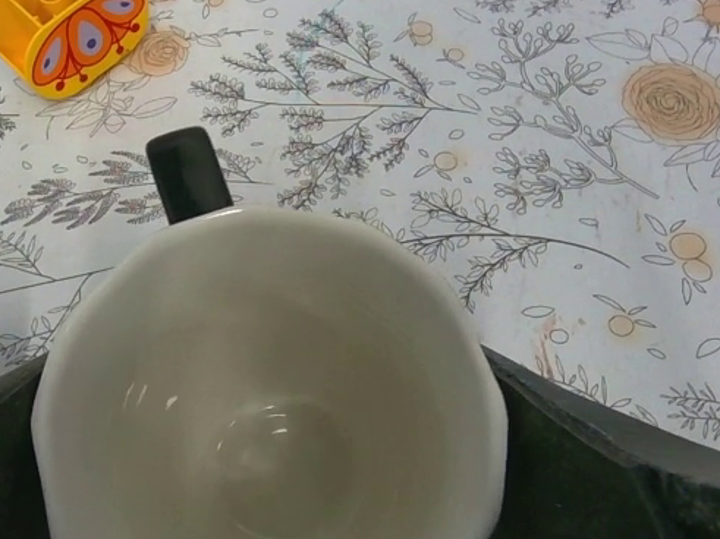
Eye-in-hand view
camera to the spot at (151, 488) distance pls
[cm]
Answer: approximately 11.5 cm
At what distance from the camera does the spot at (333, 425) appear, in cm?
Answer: approximately 13.7 cm
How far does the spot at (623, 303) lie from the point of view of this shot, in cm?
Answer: approximately 24.3 cm
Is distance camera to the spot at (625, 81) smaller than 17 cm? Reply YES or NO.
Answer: NO
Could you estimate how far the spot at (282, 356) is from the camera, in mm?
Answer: approximately 135 mm
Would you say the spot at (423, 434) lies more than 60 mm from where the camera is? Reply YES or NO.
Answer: YES
